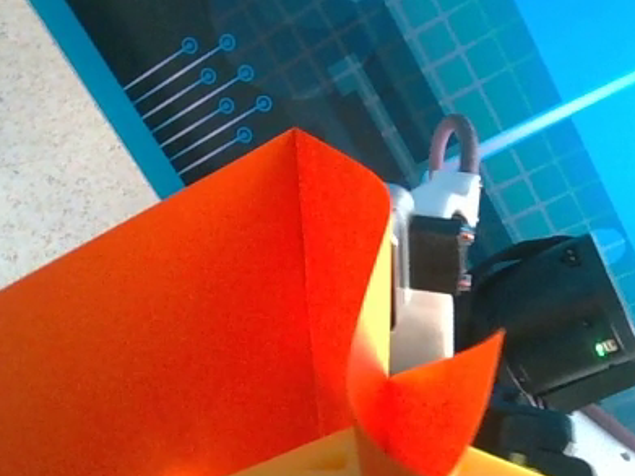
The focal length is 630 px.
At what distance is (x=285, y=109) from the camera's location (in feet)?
2.27

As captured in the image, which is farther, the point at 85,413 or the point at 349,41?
the point at 349,41

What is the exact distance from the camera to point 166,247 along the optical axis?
0.13 metres

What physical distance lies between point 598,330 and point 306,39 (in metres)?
0.50

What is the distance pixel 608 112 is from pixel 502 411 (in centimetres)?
49.4

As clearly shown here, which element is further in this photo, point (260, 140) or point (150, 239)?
point (260, 140)

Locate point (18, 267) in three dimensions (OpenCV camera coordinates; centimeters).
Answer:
(-22.4, 2.2, 49.7)

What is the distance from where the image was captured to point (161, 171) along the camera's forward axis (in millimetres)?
726

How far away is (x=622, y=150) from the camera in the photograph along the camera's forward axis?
1.964 feet

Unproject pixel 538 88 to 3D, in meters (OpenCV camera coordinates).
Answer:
(0.218, -0.147, 0.603)

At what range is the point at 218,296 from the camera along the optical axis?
0.13 m

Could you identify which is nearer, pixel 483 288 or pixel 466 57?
pixel 483 288

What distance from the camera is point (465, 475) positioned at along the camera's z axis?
0.07 meters

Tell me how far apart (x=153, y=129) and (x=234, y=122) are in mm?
100

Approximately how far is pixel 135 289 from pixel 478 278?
0.19 metres

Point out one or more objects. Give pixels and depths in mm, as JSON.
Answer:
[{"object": "sheet", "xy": [99, 392], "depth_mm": 119}]

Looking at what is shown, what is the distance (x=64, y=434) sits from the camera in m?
0.12

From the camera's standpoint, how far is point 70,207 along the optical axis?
56.9 centimetres
